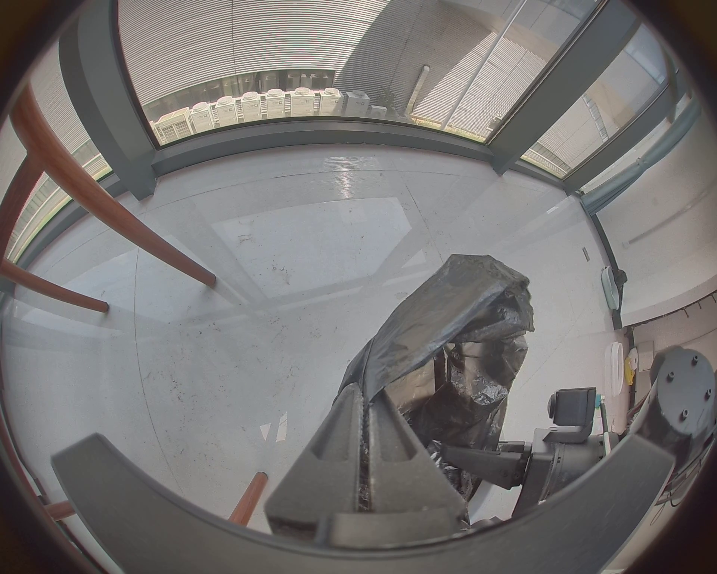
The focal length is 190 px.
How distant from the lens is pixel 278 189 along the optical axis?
443 mm

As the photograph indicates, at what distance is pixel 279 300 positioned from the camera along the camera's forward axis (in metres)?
0.377

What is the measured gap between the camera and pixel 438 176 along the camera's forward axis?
610mm

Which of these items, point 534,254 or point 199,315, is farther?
point 534,254

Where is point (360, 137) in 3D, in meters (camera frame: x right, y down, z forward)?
(0.009, -0.482, 0.530)

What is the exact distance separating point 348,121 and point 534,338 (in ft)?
3.216

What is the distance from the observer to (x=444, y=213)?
55.8 centimetres

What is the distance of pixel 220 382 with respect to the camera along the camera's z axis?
30.7cm

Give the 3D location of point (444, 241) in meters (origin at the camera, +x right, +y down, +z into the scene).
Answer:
(0.248, -0.131, 0.524)

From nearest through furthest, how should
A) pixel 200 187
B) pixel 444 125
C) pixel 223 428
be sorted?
pixel 223 428 → pixel 200 187 → pixel 444 125

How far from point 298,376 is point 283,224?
331 mm

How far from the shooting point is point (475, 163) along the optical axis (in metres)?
0.732

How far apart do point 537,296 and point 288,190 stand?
92.8 cm

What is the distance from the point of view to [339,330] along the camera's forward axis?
15.36 inches

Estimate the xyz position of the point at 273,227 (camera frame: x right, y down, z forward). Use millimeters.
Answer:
(-192, -137, 414)

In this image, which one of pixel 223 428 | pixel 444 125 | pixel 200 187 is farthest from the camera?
pixel 444 125

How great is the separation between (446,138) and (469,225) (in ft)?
1.374

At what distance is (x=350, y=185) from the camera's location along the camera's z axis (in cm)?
49.7

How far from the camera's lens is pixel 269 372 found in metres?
0.336

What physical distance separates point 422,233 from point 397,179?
0.646ft

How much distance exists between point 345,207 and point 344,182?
0.088m

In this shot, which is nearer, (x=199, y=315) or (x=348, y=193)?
(x=199, y=315)
